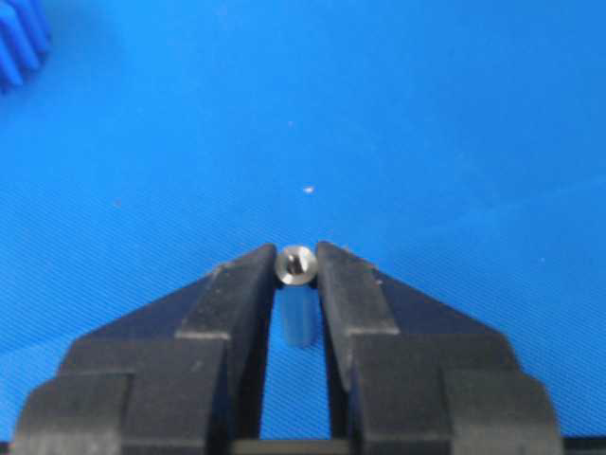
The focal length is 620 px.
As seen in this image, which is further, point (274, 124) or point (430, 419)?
point (274, 124)

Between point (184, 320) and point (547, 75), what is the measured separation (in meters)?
0.222

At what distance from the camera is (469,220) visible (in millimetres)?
222

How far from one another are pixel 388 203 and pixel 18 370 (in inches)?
5.29

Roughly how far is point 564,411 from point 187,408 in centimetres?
15.4

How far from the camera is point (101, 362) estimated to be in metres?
0.079

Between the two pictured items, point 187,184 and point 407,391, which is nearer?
point 407,391

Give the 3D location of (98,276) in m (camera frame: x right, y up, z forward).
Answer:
(-0.067, -0.013, 0.205)

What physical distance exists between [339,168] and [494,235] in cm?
6.1

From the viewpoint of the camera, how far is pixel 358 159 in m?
0.233

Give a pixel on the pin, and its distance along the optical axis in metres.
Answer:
(295, 269), 0.157 metres

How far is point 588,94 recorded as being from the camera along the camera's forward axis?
256mm

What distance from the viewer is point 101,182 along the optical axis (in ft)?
0.733

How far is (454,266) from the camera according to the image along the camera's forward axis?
8.35 inches

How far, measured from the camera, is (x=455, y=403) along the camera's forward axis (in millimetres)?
72

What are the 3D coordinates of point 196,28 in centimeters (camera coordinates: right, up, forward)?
(-4.4, 8.9, 26.3)

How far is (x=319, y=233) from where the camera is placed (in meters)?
0.217

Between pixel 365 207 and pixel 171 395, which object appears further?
pixel 365 207
